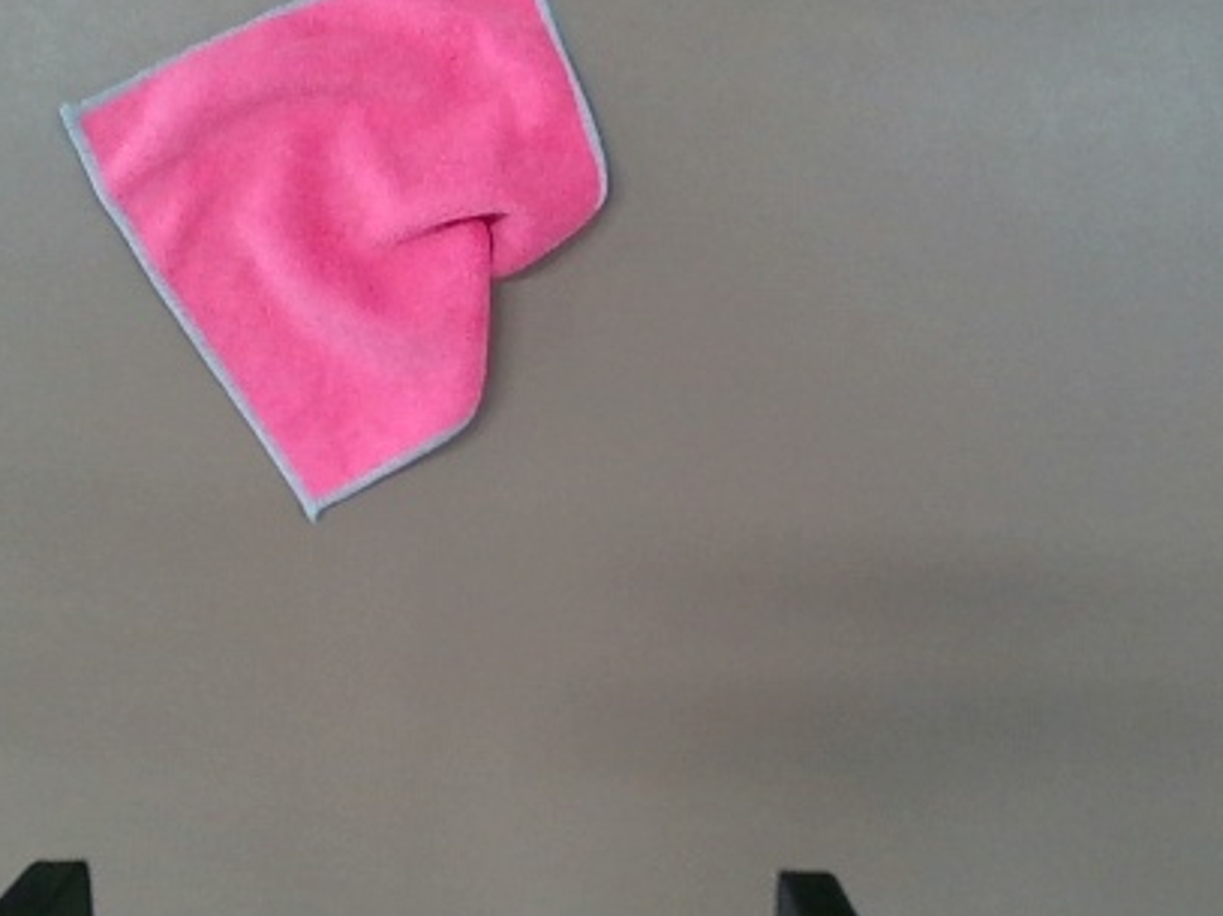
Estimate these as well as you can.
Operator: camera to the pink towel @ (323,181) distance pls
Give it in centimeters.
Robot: 56.2 centimeters, roughly.
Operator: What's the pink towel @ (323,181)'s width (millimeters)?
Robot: Roughly 221 millimeters.
